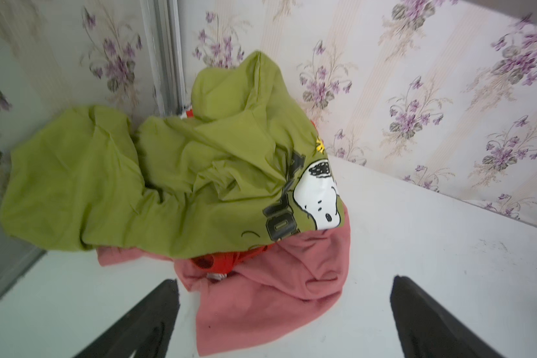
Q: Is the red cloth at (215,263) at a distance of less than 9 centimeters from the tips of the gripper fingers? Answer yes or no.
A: no
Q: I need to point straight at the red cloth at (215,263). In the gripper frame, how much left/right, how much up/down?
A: left: 8.4 centimeters, then down: 13.1 centimeters
